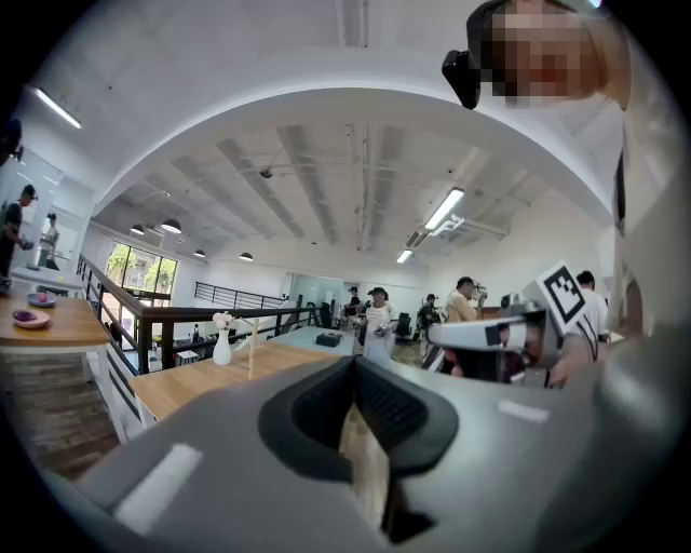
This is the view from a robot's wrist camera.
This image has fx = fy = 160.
Q1. i need the depth for the surface at (415,175)
A1. 8.2 ft

Q2. What distance separates the surface at (254,144) from the camera?
A2. 7.7 ft

Q3. So how far is the surface at (266,175) from the surface at (254,144)?
A3. 3.8 ft

Q4. How far is the surface at (463,151) from me, looking through this camera?
A4. 5.6 ft

Q5. Does the gap between the lens and the surface at (287,189) exceed 6 ft?
A5. Yes

Q6. How far does the camera sit from the surface at (430,133)?
A6. 5.4 ft

Q7. distance camera the surface at (432,149)
A7. 6.2 ft

Q8. What's the distance between the surface at (430,133) and the surface at (463,151)?
A8. 1.9 ft

